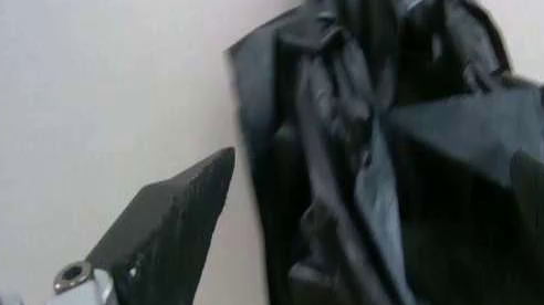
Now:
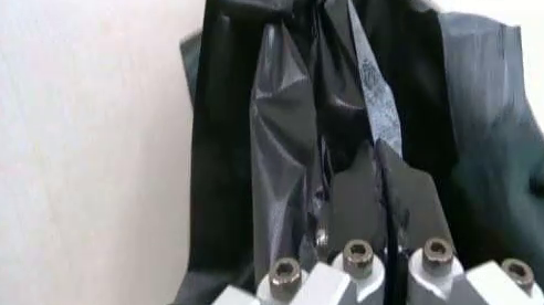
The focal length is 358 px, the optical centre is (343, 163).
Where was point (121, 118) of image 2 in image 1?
[187, 122]
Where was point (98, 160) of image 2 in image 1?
[172, 154]
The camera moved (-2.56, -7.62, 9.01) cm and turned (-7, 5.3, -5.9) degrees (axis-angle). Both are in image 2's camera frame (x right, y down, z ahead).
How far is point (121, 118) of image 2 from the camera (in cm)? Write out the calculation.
Same point in image 1: (187, 122)
Lens distortion: small, but non-square pixels can throw off triangulation
Depth by eye ≈ 29.3 cm
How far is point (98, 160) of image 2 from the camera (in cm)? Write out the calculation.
Same point in image 1: (172, 154)
Lens distortion: small
Without the rotation = (172, 154) rotated by (7, -5.3, 5.9) degrees = (131, 88)
Disparity in y = 88 − 160 = -72 px
Pixels from centre = 88 − 163 = -75 px
Depth = (focal length × move down − pixels from centre × move ahead) ÷ disparity = (358 × (-7.62) − (-75) × 9.01) ÷ (-72) = (-2727.96 − (-675.75)) ÷ (-72) = -2052.21 ÷ (-72) = 28.5 cm
